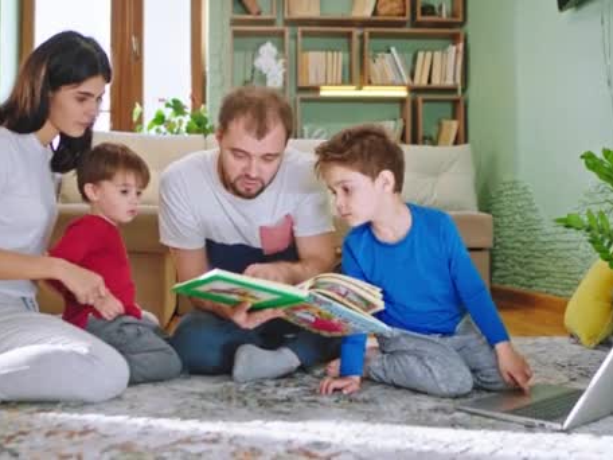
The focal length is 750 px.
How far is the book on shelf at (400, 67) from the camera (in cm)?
474.2
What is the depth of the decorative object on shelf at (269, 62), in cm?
473.0
